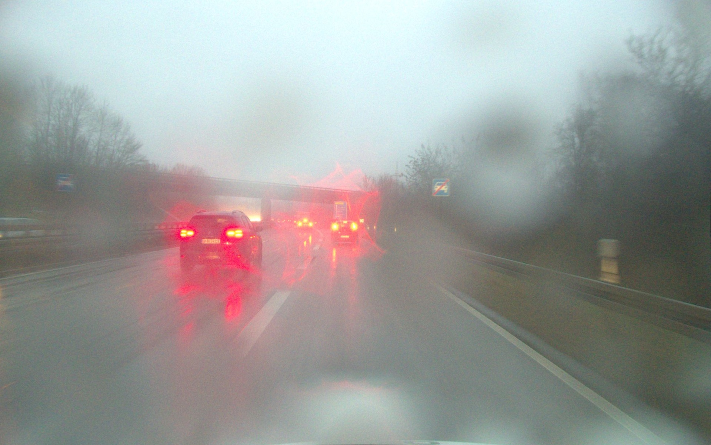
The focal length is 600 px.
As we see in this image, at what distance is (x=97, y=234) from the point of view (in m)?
22.2

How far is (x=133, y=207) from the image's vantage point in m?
22.6

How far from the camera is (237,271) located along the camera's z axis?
49.3 ft

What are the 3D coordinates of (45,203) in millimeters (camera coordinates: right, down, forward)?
(-11392, -525, 21593)

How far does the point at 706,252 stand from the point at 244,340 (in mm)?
12203

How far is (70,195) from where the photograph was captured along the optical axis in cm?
2190

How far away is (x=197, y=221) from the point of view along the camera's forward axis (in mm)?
14813

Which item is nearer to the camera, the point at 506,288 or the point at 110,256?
the point at 506,288

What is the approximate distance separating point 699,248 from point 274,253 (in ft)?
35.1

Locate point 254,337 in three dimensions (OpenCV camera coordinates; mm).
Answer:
(-1388, 1464, 7746)

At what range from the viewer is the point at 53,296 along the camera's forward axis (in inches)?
849

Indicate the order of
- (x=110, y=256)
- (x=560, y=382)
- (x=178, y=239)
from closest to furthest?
1. (x=560, y=382)
2. (x=178, y=239)
3. (x=110, y=256)

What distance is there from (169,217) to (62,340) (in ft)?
33.4

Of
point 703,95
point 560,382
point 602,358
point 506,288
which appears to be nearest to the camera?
point 560,382

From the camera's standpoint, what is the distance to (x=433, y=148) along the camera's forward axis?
21.9 m

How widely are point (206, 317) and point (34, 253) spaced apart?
961 cm

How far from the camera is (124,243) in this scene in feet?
74.3

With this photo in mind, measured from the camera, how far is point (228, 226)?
1492 cm

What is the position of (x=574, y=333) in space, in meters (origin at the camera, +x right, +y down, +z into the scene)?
(2.87, 1.46, 8.02)

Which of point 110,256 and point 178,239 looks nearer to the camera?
point 178,239

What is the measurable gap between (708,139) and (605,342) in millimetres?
11759

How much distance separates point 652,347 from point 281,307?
5844 mm
